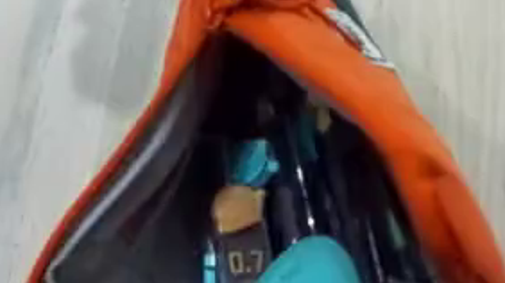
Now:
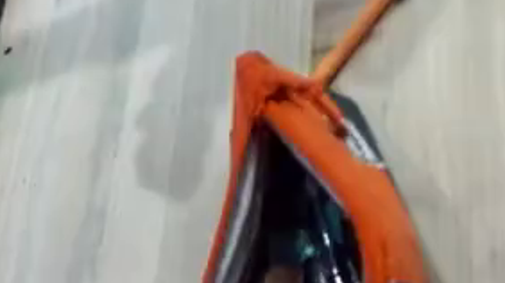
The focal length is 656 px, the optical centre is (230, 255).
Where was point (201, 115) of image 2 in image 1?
[155, 4]
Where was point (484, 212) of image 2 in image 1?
[497, 132]
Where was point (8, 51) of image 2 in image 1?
out of view
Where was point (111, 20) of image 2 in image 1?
out of view
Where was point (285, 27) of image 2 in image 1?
out of view
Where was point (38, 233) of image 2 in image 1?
out of view
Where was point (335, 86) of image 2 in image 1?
out of view
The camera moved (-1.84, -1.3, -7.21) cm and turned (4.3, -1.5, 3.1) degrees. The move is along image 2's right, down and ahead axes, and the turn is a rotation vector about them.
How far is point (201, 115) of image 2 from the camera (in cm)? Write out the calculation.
Match in image 1: (155, 4)
Lens distortion: small
Corrected for the turn = (155, 4) rotated by (-4.3, 1.5, -3.1) degrees = (162, 63)
Shift in y = 63 − 115 = -52 px
Pixels from centre = 63 − 255 = -192 px
Depth = (focal length × move down − pixels from centre × move ahead) / shift = (656 × (-1.3) − (-192) × (-7.21)) / (-52) = (-852.8 − 1384.32) / (-52) = -2237.12 / (-52) = 43.0 cm
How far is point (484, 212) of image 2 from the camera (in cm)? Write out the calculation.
Match in image 1: (497, 132)
Lens distortion: small
Corrected for the turn = (497, 132) rotated by (-4.3, 1.5, -3.1) degrees = (508, 167)
Shift in y = 167 − 212 = -45 px
Pixels from centre = 167 − 255 = -88 px
Depth = (focal length × move down − pixels from centre × move ahead) / shift = (656 × (-1.3) − (-88) × (-7.21)) / (-45) = (-852.8 − 634.48) / (-45) = -1487.28 / (-45) = 33.1 cm
